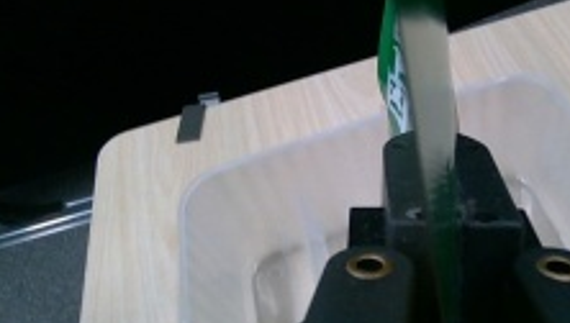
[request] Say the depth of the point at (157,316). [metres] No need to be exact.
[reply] 0.41 metres
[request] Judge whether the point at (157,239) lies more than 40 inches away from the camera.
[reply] Nope
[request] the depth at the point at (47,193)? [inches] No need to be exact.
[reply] 56 inches
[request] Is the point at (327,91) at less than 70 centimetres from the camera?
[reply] Yep
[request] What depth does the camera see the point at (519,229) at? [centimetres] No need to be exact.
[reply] 7 centimetres
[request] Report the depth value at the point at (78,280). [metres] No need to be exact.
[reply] 1.29 metres
